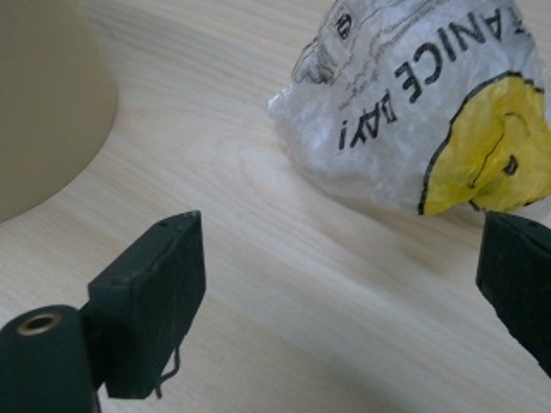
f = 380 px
Tell me if the point at (111, 338) is beyond 0.1 m from the camera. Answer yes or no. -> no
The point at (314, 172) is how far from the camera in m? -> 0.165 m
Tell me the distance from the camera to the point at (398, 363). I need it in m. -> 0.139 m
What's the depth to the point at (217, 262) in m? -> 0.164 m
Report the depth value at the point at (477, 73). I need it in m. -> 0.125 m
Guess how far the point at (40, 140) is from the lens. I need it in m. -> 0.168 m
